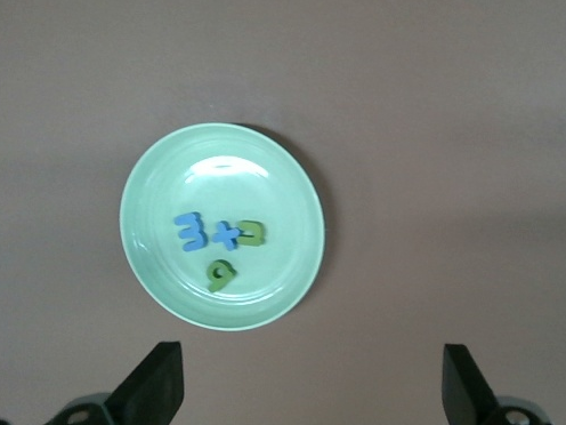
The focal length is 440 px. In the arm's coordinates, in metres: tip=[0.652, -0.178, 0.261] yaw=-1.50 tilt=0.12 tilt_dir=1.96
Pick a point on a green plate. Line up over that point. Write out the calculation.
Green plate: pixel (220, 218)
Going straight down, the gripper lands at: (360, 231)
Error right in the image ≈ -0.139 m
Error up in the image ≈ 0.012 m
Image right, in the arm's axes = (cos(yaw), sin(yaw)) = (cos(-1.50), sin(-1.50)) = (0.071, -0.997)
Image up, in the arm's axes = (-sin(yaw), cos(yaw)) = (0.997, 0.071)
Move = error right * image right + error up * image up = -0.139 * (0.071, -0.997) + 0.012 * (0.997, 0.071) = (0.002, 0.139) m
New position = tip + move = (0.652, -0.178) + (0.002, 0.139) = (0.654, -0.039) m
Distance to move = sqrt(0.002^2 + 0.139^2) = 0.139 m
Already lined up (within 0.02 m)? 0.139 >= 0.02, so no
